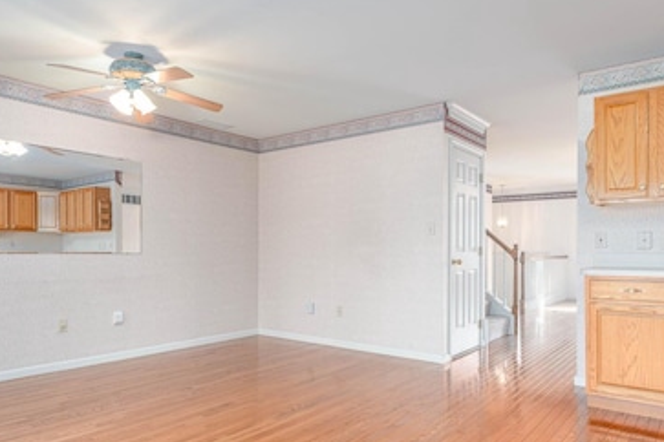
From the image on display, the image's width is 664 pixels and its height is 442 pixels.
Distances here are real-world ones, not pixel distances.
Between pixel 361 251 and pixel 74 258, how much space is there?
9.49ft

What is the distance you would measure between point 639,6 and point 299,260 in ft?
13.4

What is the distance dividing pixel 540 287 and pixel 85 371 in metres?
7.60

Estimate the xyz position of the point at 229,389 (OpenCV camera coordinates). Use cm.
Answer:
(-82, 135, 384)

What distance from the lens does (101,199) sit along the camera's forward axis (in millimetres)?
4786

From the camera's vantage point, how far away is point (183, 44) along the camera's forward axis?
357cm

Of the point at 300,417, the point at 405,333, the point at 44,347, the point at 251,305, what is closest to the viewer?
the point at 300,417

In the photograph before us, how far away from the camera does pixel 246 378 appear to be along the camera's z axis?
4.17 metres

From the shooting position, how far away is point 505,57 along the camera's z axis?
3.87 m

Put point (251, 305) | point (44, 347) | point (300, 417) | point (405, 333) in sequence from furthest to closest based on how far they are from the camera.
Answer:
point (251, 305) → point (405, 333) → point (44, 347) → point (300, 417)

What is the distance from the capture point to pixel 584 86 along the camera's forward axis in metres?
4.14

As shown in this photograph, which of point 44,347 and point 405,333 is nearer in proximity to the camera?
point 44,347

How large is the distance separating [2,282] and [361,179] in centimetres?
356

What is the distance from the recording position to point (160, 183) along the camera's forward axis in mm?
5305

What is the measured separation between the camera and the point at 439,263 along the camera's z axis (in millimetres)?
4935

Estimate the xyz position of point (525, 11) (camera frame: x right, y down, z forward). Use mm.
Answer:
(1157, -1240, 3148)

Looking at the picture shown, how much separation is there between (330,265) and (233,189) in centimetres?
155

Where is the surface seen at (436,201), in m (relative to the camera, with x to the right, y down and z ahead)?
(1.02, -0.17, 4.99)

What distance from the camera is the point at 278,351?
5298 mm

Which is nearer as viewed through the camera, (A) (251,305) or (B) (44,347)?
(B) (44,347)

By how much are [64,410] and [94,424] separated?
0.42 meters

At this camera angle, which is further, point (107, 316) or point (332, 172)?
point (332, 172)

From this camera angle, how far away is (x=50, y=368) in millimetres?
4310
